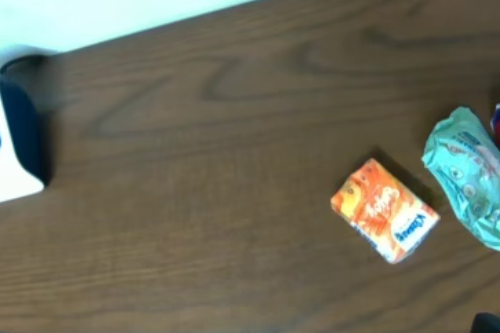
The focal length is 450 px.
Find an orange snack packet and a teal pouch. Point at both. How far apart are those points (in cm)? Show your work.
Orange snack packet: pixel (379, 207), depth ~ 36.2 cm
Teal pouch: pixel (489, 197), depth ~ 33.9 cm
Difference in the image plane ~ 7.7 cm
Depth difference = 36.2 - 33.9 = 2.3 cm
Straight-line distance = sqrt(difference in the image plane**2 + depth difference**2) = sqrt(7.7**2 + 2.3**2) = 8.0 cm
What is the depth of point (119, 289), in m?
0.435
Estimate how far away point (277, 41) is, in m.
0.455
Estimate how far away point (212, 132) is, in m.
0.449
